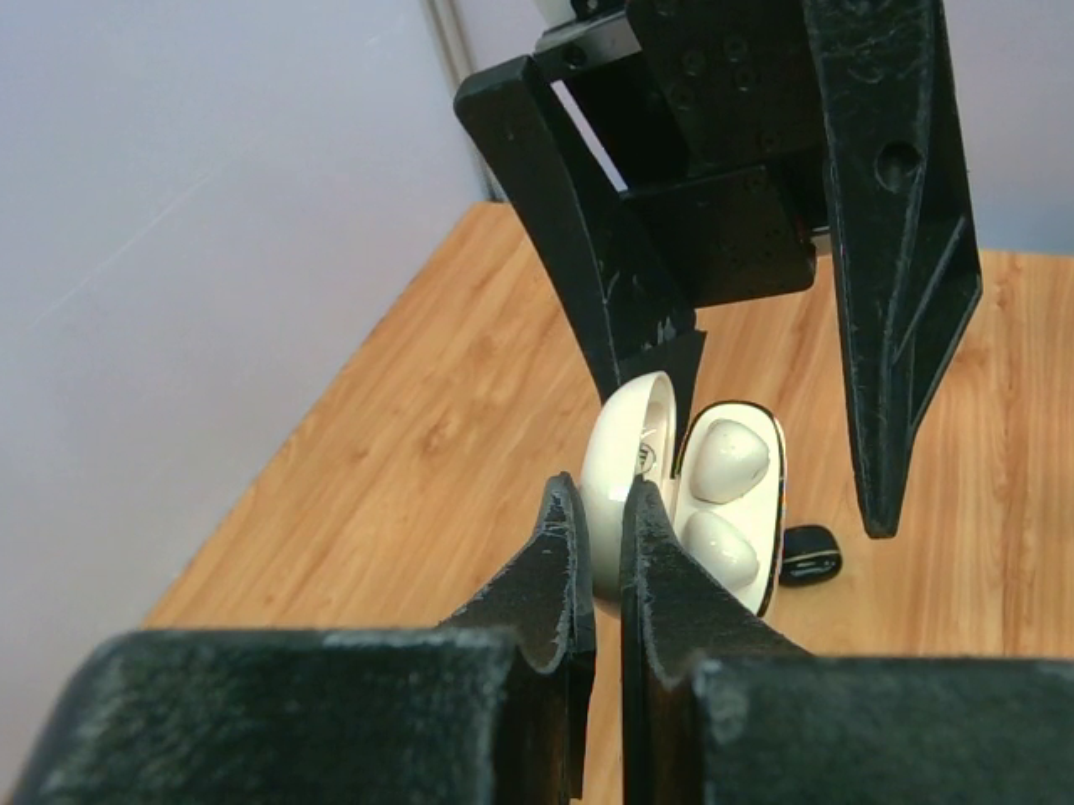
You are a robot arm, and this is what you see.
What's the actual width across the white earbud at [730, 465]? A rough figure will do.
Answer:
~2 cm
